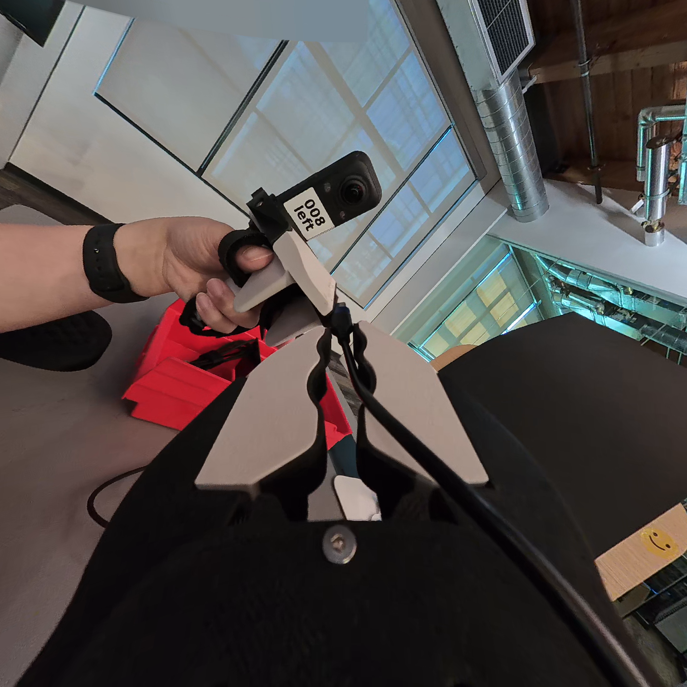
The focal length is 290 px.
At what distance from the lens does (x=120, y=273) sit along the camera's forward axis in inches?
8.91

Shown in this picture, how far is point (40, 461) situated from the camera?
245mm

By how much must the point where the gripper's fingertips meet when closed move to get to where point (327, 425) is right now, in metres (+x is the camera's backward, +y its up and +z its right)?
(-0.278, -0.127, -0.021)

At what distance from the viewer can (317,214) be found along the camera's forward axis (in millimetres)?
253

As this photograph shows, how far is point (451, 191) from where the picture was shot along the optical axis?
3.403 m

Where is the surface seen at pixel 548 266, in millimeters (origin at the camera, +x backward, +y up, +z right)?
(-3587, 960, 2549)

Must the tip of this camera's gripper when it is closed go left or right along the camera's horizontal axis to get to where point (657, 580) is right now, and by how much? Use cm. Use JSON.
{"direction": "right", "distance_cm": 462.5}

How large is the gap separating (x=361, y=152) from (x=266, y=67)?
285.6 cm

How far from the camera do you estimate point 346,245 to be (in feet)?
10.715

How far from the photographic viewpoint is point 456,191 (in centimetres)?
342.7

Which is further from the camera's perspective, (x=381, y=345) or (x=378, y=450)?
(x=381, y=345)

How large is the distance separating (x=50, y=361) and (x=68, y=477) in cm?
13.6

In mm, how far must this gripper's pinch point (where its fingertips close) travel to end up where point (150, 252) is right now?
182

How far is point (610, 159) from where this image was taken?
282.2cm

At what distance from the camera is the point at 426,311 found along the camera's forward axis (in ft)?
12.439

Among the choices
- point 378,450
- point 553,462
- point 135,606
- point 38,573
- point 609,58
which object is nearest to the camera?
point 135,606

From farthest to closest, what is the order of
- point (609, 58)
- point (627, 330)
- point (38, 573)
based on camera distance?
point (627, 330) > point (609, 58) > point (38, 573)

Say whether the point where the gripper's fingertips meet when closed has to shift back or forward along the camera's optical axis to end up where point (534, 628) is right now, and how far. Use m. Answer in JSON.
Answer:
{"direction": "back", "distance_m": 0.104}

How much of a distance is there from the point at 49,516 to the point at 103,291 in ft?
0.588

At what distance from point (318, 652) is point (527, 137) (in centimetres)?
343.4

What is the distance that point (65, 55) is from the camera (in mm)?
1776

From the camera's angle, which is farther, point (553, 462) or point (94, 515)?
point (553, 462)

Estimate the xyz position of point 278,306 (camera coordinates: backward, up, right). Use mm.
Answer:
(-211, 27, -47)

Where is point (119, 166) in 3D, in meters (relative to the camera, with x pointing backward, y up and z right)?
(-2.137, 1.309, -1.662)

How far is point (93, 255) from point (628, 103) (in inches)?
148.07

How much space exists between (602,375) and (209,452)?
1.826 ft
